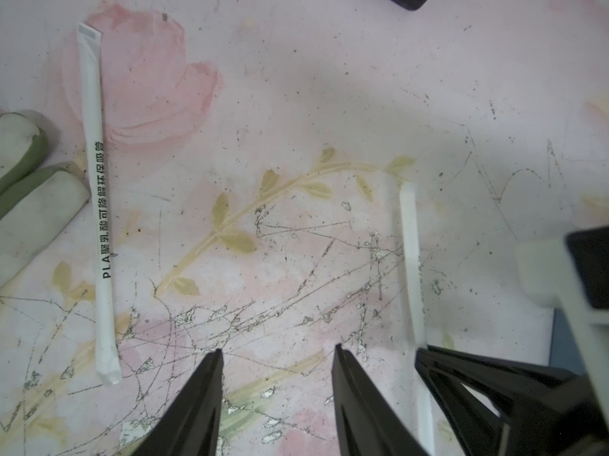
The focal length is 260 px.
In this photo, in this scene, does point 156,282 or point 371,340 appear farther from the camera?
point 371,340

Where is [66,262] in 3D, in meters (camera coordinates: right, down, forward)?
(-0.165, 0.022, 0.162)

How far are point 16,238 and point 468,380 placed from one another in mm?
306

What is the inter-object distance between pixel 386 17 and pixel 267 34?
4.90 inches

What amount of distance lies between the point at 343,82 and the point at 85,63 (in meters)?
0.208

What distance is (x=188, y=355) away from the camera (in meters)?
0.182

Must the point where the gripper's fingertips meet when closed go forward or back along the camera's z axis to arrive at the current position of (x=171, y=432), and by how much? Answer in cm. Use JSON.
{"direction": "back", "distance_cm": 3.7}

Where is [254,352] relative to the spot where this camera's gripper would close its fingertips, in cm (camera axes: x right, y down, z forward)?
(-3.0, 4.2, 10.1)

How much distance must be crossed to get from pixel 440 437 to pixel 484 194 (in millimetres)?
215

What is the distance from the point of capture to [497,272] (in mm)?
273

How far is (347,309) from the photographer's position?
0.222 m

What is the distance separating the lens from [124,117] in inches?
7.02

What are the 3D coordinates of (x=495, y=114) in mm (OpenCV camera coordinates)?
(198, -112, 288)

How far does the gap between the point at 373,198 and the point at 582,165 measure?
268mm

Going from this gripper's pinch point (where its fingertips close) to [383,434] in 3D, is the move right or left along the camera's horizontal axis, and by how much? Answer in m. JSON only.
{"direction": "right", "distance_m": 0.028}

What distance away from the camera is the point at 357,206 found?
23.2 cm

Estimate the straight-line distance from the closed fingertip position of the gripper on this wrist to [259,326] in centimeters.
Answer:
10.9

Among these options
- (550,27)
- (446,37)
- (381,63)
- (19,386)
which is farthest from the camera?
(550,27)

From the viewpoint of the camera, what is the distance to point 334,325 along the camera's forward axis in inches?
8.57

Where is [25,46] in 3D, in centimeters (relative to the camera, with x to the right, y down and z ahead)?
(-20.1, -12.3, 16.2)

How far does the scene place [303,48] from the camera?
227mm

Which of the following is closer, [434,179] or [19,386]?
[19,386]

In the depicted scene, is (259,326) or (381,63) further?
(381,63)

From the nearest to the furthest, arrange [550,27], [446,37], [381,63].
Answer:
[381,63]
[446,37]
[550,27]

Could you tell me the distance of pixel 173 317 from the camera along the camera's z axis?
0.180 metres

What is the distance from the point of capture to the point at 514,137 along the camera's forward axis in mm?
294
